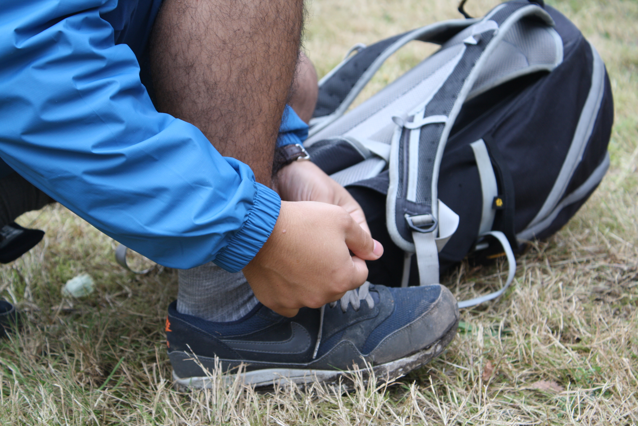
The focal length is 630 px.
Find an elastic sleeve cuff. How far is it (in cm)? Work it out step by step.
Position in the image: (251, 231)
Endpoints: (227, 270), (275, 192)
Apparent span = sqrt((275 - 227)**2 + (270 - 192)**2) = 92 px
Physical span ~ 7.7 cm
Depth = focal length * physical span / apparent span = 630 * 7.7 / 92 = 52.7 cm
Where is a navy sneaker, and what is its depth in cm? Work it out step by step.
Position in the image: (319, 338)
Endpoints: (168, 356), (457, 320)
Apparent span = sqrt((457 - 168)**2 + (356 - 320)**2) = 291 px
Physical span ~ 31.1 cm
Depth = focal length * physical span / apparent span = 630 * 31.1 / 291 = 67.3 cm
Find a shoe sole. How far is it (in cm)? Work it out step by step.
Position in the image: (324, 375)
Endpoints: (176, 389), (450, 341)
Apparent span = sqrt((450 - 176)**2 + (389 - 341)**2) = 278 px
Physical span ~ 29.8 cm
Depth = focal length * physical span / apparent span = 630 * 29.8 / 278 = 67.5 cm
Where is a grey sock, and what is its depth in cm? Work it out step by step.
Position in the image: (214, 294)
Endpoints: (179, 287), (258, 301)
Apparent span = sqrt((258 - 179)**2 + (301 - 287)**2) = 80 px
Physical span ~ 8.6 cm
Depth = focal length * physical span / apparent span = 630 * 8.6 / 80 = 67.7 cm
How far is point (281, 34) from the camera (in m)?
0.573
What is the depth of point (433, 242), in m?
0.729
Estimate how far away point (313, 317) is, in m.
0.675
